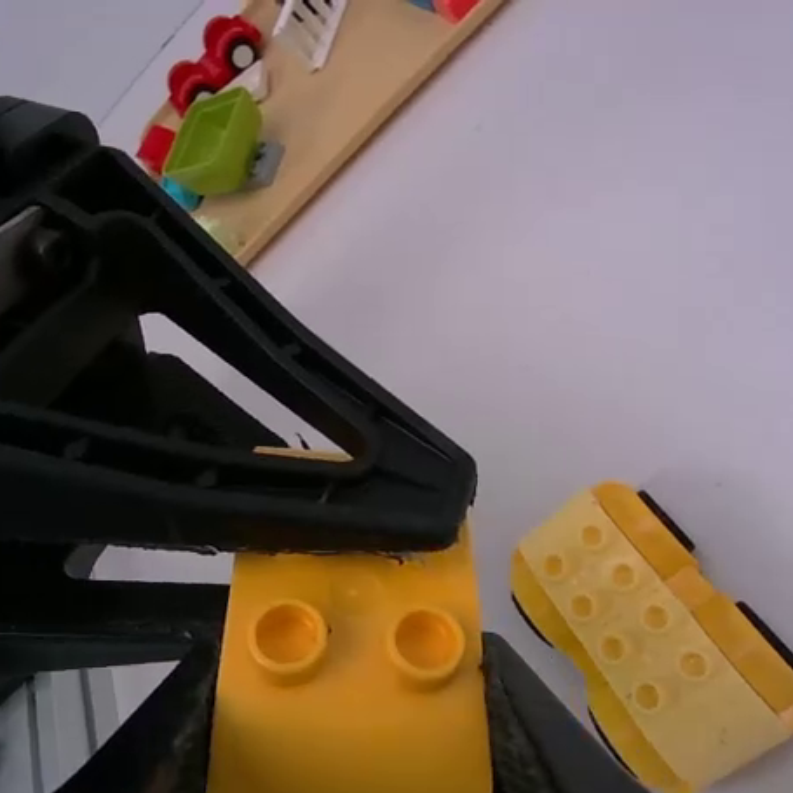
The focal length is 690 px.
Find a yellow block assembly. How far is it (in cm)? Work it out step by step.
Location: (664, 635)
Edge pixels: (588, 694), (717, 590)
Apparent span = sqrt((717 - 588)^2 + (694 - 590)^2) = 166 px
Real span ≈ 5.2 cm
Distance = focal length * real span / apparent span = 690 * 5.2 / 166 = 21.6 cm
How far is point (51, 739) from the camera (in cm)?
39.2
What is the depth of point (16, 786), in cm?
40.0
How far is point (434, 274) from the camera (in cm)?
36.2
